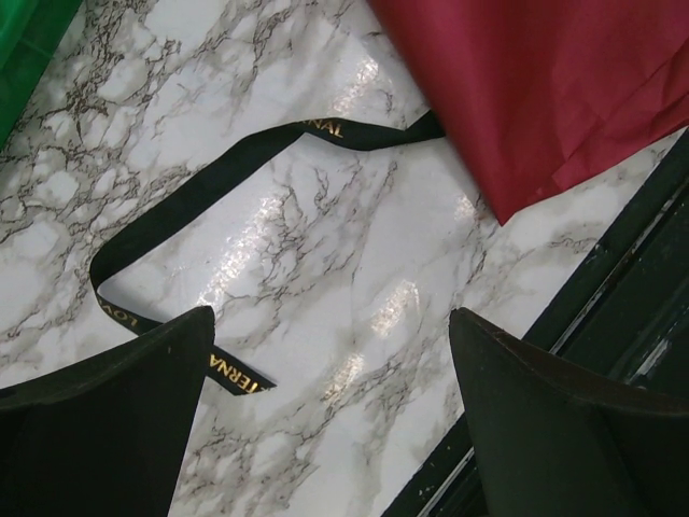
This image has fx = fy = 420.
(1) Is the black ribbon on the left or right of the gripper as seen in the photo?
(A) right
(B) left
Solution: B
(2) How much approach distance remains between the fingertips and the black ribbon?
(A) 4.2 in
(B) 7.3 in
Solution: B
